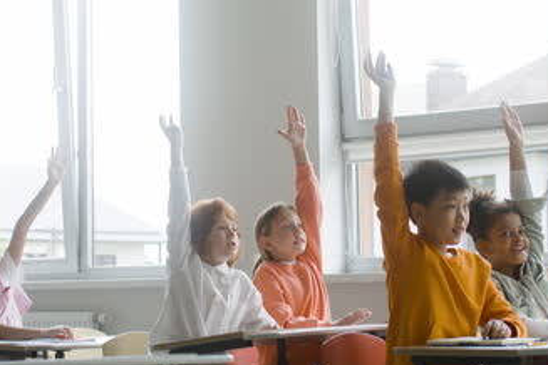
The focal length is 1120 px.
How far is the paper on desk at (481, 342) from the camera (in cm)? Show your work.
Edge pixels: (427, 341), (537, 341)
True size ≈ 28.9 cm
Size in pixels = 537 - 427 = 110 px
Depth = focal length × true size / size in pixels = 1120 × 28.9 / 110 = 294.3 cm
